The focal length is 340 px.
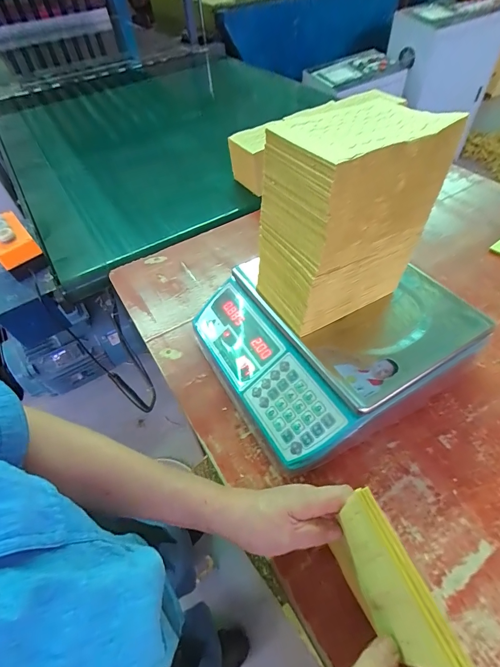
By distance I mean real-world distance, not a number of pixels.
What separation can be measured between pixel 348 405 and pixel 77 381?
3.743 feet

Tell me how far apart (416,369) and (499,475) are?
168 millimetres

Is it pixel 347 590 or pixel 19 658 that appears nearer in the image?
pixel 19 658

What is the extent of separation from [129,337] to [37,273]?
646mm

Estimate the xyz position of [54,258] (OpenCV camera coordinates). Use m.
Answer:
(-0.410, -0.156, 0.714)

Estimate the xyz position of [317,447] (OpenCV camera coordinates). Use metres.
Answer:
(0.078, 0.131, 0.393)

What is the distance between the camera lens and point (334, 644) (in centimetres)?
33.0

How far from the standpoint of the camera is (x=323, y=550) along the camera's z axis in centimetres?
37.4

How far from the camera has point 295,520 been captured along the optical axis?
308 millimetres

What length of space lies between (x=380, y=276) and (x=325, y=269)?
0.11 metres

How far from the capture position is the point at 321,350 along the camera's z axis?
1.412ft

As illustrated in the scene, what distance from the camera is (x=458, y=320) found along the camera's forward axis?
434 mm

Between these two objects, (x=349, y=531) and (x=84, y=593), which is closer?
(x=84, y=593)

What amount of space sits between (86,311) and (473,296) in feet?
3.56

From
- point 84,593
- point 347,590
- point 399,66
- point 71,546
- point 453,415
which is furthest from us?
point 399,66

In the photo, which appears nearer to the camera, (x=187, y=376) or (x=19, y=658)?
(x=19, y=658)

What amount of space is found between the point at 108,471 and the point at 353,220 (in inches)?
13.48

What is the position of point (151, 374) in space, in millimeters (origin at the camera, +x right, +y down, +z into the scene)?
(-402, 166, 1389)

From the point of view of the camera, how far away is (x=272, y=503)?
12.51 inches

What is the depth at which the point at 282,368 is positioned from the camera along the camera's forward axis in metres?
0.45

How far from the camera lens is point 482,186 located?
847mm

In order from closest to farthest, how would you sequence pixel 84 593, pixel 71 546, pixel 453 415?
pixel 84 593 < pixel 71 546 < pixel 453 415

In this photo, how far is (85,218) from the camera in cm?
85.6
